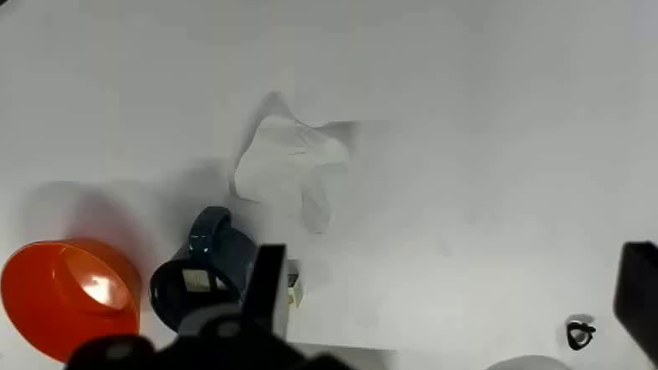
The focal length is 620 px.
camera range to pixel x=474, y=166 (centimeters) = 63.6
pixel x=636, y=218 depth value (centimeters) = 62.4
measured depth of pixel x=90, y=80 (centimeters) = 68.3
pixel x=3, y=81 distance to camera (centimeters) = 70.5
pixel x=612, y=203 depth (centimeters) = 62.3
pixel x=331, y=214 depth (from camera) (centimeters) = 69.1
